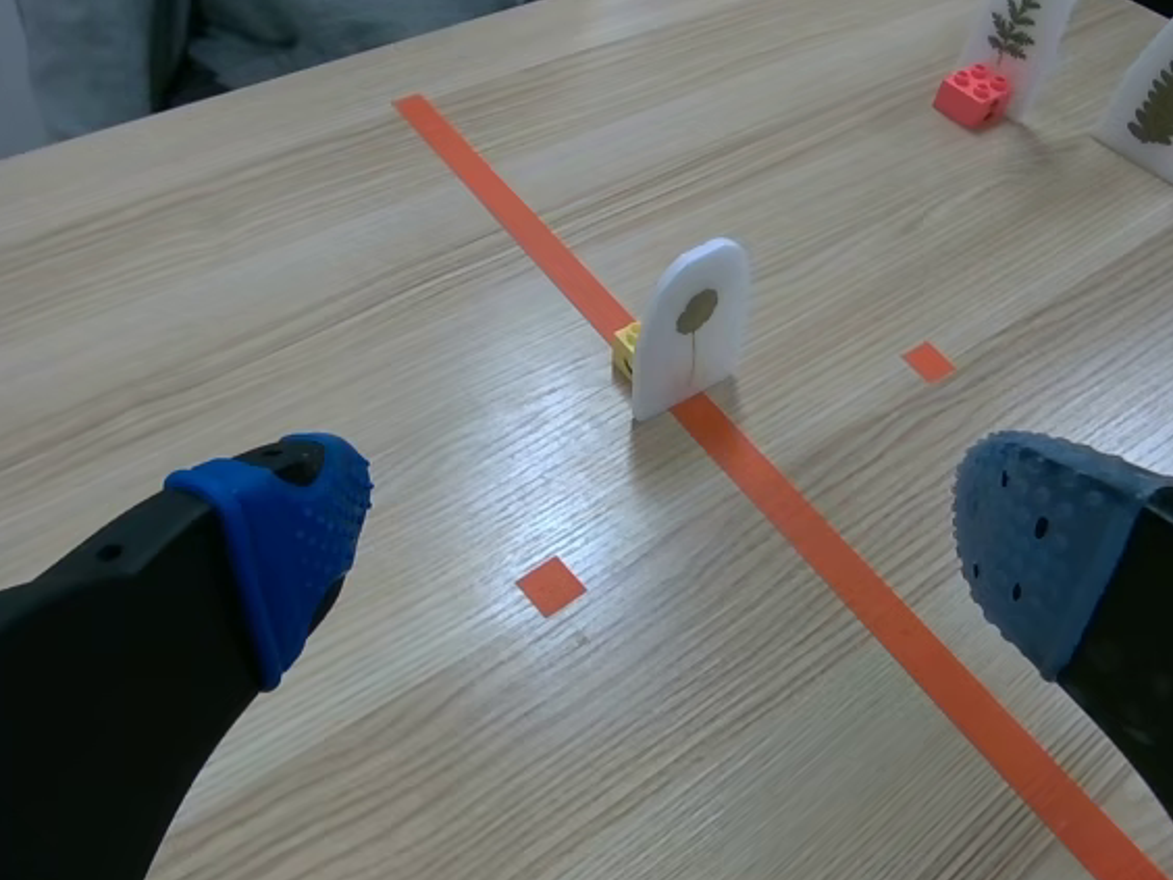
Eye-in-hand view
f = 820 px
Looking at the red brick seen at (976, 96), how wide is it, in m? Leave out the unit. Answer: 0.042
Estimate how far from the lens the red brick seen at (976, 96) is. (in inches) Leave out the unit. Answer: 18.9
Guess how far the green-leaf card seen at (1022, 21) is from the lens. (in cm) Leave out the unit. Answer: 46.1
